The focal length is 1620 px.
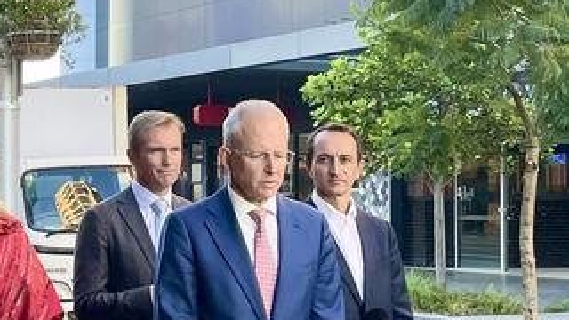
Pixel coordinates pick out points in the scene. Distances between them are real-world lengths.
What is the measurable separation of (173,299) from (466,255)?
32831 mm

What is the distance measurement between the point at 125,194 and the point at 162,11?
37.3m

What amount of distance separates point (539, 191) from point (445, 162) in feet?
48.8

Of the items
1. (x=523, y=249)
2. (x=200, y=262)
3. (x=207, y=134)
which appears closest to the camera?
(x=200, y=262)

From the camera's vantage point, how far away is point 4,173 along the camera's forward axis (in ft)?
41.8

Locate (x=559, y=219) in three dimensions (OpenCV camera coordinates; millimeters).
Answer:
(6183, 1346, 37010)

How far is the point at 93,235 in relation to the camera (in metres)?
6.26

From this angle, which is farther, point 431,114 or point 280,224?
point 431,114

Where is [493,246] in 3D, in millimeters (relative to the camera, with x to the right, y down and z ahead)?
(4702, 1948, 36901)

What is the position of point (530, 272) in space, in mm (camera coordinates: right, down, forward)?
(1946, 895, 12972)

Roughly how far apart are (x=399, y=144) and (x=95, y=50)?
25711 millimetres

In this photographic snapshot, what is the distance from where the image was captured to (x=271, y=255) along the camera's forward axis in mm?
5054

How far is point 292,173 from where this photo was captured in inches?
1725

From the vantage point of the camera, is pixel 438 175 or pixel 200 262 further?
pixel 438 175

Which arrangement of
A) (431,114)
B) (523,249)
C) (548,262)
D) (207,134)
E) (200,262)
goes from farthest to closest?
(207,134) > (548,262) > (431,114) > (523,249) > (200,262)

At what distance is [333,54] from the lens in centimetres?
3144

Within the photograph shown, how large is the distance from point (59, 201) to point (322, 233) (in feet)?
37.3

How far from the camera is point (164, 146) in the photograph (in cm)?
628

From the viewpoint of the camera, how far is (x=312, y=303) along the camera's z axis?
5089mm

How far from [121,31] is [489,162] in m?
22.9

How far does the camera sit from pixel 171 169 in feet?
20.7

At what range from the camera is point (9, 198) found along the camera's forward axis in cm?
1262

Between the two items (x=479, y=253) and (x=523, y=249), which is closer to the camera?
(x=523, y=249)
